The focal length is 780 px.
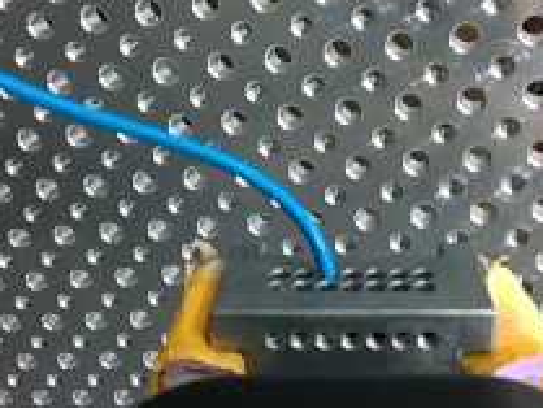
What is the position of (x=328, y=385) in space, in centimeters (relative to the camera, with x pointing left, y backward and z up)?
(-0.6, -8.6, -2.0)

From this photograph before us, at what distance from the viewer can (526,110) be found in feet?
0.78

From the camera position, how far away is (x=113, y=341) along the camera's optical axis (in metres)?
0.33

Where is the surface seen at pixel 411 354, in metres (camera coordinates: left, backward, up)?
(-0.021, -0.115, -0.022)

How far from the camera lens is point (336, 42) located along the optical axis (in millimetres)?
251

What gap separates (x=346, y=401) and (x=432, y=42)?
173 millimetres

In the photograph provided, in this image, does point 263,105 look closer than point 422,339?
No

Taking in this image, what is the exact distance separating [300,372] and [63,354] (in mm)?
247

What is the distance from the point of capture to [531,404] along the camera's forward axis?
81 mm

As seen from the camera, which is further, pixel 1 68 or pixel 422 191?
pixel 1 68

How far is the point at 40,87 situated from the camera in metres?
0.28

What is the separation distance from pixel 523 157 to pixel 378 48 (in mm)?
58

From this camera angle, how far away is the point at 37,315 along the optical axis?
1.105 feet

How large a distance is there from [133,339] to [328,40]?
0.507 feet

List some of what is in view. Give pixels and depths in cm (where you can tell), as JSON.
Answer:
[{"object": "blue cable", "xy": [45, 100]}, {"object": "grey connector", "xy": [352, 310], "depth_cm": 11.4}]

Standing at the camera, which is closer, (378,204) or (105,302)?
(378,204)

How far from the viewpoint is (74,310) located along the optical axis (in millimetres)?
330

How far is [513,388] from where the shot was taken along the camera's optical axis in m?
0.08
